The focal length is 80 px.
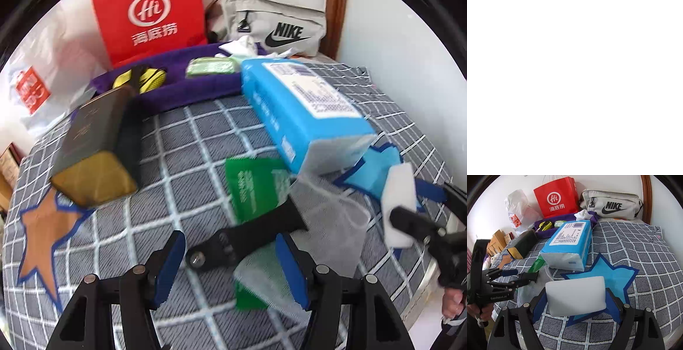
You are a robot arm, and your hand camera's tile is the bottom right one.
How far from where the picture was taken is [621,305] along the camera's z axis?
69mm

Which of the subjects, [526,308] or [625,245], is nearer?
[526,308]

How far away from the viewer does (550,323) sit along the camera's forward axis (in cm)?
11.6

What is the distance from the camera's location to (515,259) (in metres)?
0.277

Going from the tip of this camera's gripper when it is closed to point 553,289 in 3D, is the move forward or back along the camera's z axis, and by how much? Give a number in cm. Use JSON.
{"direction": "back", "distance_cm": 2.6}

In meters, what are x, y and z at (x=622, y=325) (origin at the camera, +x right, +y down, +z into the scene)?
(0.036, 0.046, 0.045)

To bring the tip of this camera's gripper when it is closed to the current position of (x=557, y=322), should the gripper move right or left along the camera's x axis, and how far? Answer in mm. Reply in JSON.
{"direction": "left", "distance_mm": 34}

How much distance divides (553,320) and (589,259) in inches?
6.01

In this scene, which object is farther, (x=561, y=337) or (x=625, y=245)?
(x=625, y=245)

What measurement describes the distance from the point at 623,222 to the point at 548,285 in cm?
42.0

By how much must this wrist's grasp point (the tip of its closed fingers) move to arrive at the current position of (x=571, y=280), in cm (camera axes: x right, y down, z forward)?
(-0.8, -1.8, -2.1)

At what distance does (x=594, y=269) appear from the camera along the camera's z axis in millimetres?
175

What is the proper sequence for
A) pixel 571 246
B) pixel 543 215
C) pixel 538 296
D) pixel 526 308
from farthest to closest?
pixel 543 215 → pixel 571 246 → pixel 538 296 → pixel 526 308

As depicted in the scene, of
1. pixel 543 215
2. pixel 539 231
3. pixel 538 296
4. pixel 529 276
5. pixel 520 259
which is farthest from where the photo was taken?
pixel 543 215

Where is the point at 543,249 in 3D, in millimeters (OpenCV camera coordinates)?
(-73, -37, 167)

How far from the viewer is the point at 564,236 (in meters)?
0.176

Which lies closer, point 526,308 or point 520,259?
point 526,308

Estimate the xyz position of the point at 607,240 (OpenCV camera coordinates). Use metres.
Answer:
(0.092, -0.080, 0.233)

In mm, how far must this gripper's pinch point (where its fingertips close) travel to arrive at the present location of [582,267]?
53

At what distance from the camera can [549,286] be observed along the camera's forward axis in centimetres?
10.4

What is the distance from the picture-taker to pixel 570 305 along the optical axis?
0.101 m

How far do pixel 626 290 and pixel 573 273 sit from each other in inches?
4.35

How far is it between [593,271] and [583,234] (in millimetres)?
85

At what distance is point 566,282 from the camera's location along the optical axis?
107 millimetres

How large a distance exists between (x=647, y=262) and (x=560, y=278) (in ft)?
0.714

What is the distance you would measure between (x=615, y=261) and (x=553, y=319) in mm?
175

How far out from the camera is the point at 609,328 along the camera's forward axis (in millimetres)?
95
